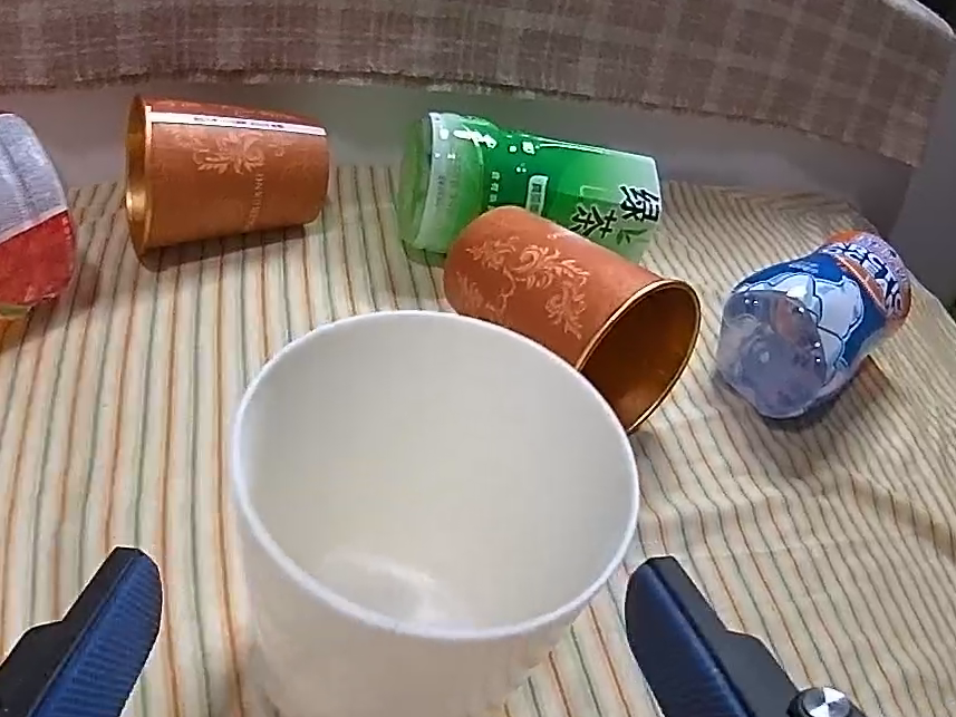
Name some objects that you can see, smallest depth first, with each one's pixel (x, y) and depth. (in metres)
clear blue plastic bottle: [794, 332]; 0.248 m
orange metallic cup: [628, 329]; 0.256 m
orange metallic cup: [195, 171]; 0.263 m
green bottle: [456, 168]; 0.282 m

